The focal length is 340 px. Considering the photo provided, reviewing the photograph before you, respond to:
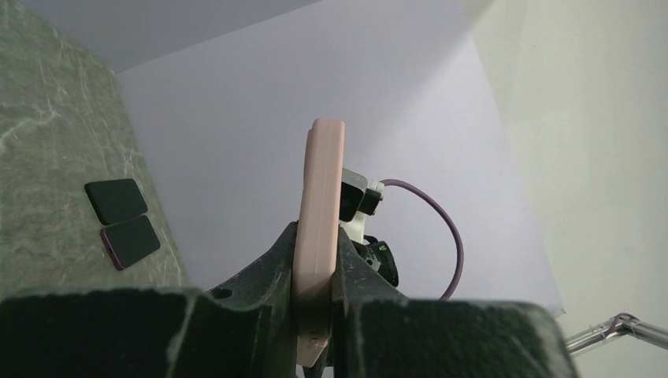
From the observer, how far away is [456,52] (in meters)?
0.88

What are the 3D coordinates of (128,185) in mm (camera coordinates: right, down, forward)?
(-382, -11, 630)

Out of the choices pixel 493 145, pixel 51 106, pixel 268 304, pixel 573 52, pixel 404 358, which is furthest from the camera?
pixel 573 52

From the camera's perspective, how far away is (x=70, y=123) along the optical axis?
0.54 meters

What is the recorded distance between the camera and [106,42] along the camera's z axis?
2.281ft

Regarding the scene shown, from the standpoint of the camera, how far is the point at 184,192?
2.613 ft

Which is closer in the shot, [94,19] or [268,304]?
[268,304]

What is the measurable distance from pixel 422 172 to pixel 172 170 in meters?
0.61

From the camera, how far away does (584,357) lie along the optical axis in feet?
3.10

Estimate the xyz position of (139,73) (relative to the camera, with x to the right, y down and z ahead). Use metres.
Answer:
(-0.463, -0.282, 0.807)

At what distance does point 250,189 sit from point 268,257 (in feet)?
2.39

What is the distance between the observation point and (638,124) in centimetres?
97.6

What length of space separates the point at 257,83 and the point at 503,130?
2.122 feet

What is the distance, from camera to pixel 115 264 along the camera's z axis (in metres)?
0.51

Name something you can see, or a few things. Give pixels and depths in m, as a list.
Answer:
- case (319, 198): 0.107 m

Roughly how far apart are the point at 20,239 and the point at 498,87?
1.02m

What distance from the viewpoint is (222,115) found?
0.81 meters

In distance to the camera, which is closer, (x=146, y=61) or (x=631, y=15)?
(x=146, y=61)
